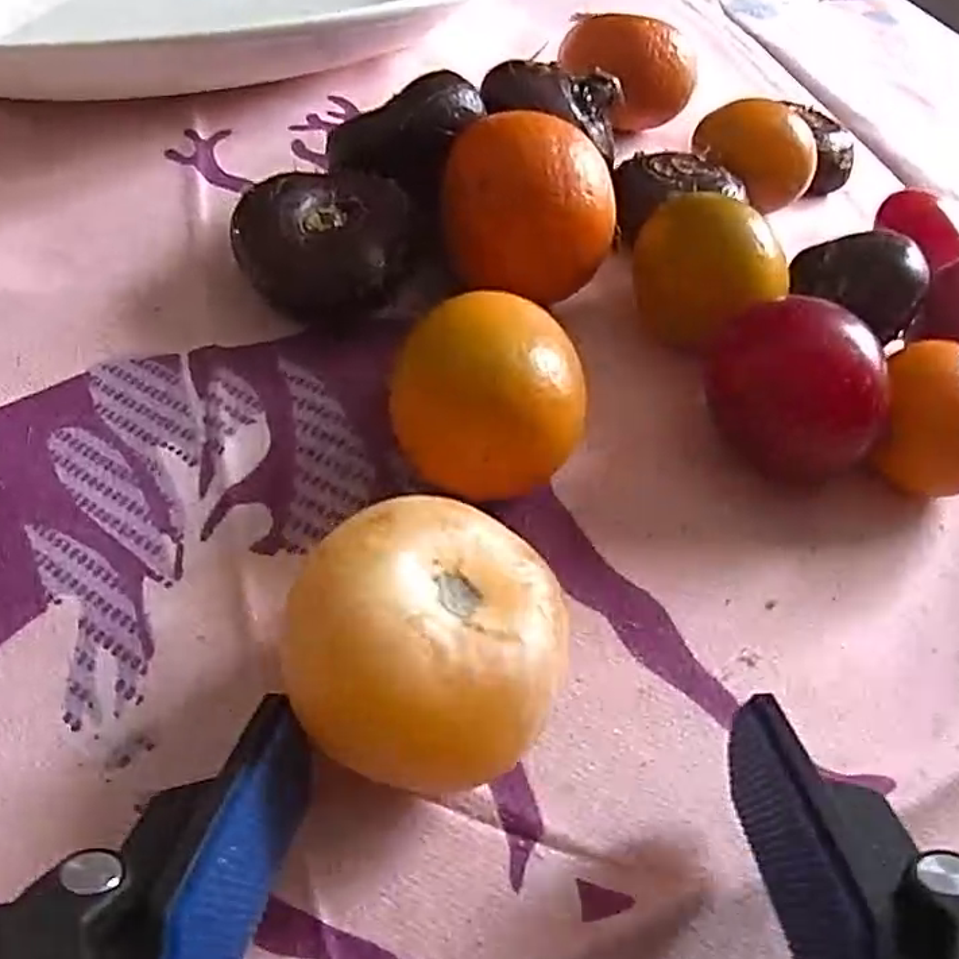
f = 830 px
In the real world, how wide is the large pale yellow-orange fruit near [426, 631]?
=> ~0.037 meters
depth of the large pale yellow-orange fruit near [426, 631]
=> ~0.100 meters
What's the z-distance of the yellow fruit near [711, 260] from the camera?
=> ~0.174 meters
